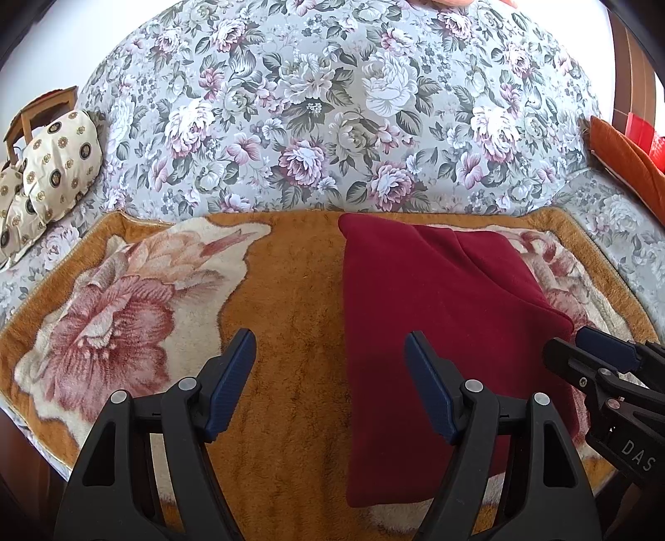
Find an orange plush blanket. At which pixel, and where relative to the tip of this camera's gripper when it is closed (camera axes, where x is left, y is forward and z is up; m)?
(291, 300), offset (0.040, 0.141, 0.005)

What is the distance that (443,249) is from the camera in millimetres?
227

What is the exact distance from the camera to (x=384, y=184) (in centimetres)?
41.5

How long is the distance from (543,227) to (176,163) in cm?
73.5

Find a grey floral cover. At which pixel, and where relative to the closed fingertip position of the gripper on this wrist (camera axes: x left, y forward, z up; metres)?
(333,104), offset (-0.007, 0.244, 0.325)

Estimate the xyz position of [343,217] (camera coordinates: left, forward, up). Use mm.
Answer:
(-16, 276, 60)

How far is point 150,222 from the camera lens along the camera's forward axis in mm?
450

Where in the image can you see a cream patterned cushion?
[54, 167]

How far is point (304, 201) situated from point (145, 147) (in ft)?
1.253

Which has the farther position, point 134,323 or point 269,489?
point 134,323

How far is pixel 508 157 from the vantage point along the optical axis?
1.224ft

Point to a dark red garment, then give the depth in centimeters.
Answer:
[432, 300], 18.2 centimeters

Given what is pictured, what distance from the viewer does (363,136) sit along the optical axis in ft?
1.269

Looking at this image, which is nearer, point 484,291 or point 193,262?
point 484,291

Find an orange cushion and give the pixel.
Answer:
(632, 162)

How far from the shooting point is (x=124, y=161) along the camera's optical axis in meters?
0.396

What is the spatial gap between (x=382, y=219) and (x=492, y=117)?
0.372 meters

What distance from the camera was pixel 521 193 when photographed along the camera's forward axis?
1.287ft

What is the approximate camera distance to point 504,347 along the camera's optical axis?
0.463ft

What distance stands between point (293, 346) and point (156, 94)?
58.0cm

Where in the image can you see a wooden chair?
[38, 112]

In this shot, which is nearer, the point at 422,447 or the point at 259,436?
the point at 422,447

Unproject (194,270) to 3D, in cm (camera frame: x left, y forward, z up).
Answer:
(18.4, 31.7, 0.3)
